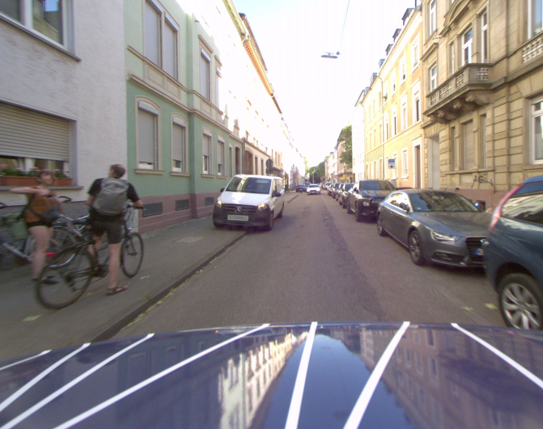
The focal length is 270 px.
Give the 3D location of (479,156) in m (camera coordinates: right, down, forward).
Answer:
(7.91, -2.15, 9.09)

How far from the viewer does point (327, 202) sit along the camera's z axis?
68.7 ft

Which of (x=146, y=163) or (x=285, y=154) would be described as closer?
(x=146, y=163)

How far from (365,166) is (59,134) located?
31948 mm

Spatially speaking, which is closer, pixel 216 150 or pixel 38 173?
pixel 38 173

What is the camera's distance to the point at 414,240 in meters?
4.82

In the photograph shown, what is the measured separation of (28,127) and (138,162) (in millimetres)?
3053

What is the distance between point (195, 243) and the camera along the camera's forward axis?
7.83 metres

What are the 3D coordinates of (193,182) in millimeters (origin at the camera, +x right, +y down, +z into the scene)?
(-3047, -1317, 11556)

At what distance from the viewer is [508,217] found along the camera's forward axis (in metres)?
2.69

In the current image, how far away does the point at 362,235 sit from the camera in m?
8.30

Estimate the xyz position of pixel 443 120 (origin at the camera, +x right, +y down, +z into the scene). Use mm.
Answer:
(7948, -4284, 11097)

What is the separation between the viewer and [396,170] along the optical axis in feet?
68.4

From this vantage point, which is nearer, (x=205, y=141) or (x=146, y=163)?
(x=146, y=163)

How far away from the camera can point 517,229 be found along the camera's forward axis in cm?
247

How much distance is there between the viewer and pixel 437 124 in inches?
497

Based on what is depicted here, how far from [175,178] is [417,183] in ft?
46.4

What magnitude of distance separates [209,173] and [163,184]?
3741mm

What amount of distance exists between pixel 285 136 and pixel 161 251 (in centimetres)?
4289

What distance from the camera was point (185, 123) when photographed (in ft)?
36.5

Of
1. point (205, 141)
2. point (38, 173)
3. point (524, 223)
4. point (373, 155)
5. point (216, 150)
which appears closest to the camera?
point (524, 223)

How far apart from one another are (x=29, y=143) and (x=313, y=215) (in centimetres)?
1024

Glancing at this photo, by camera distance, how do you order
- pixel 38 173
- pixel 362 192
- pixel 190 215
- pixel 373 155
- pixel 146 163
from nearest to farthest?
pixel 38 173, pixel 146 163, pixel 362 192, pixel 190 215, pixel 373 155
